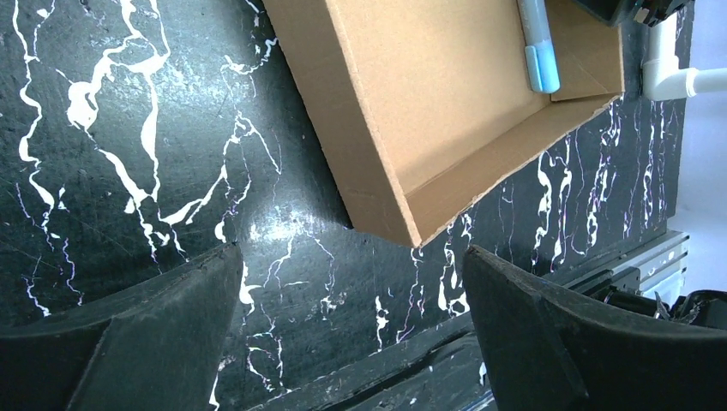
Distance from the claw tips to the box seen at (x=432, y=120) is estimated at 16.4 centimeters.
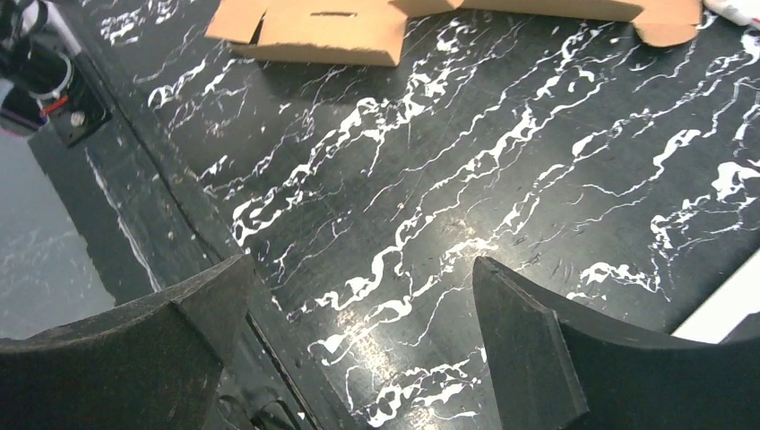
Distance from the claw tips to the paper box seen at (x=336, y=31) is estimated at 39.7 centimeters.
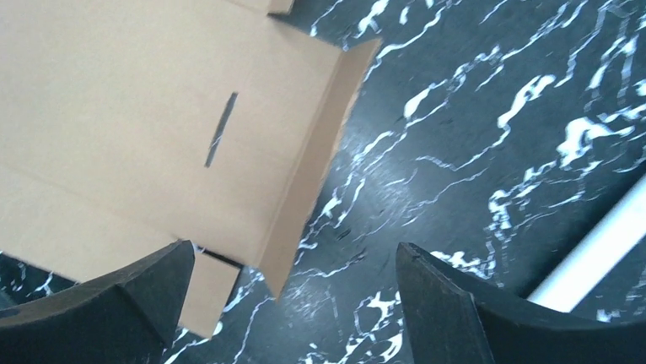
Distance from the claw tips to the box seen at (x=150, y=113) is estimated at 19.2 centimeters.
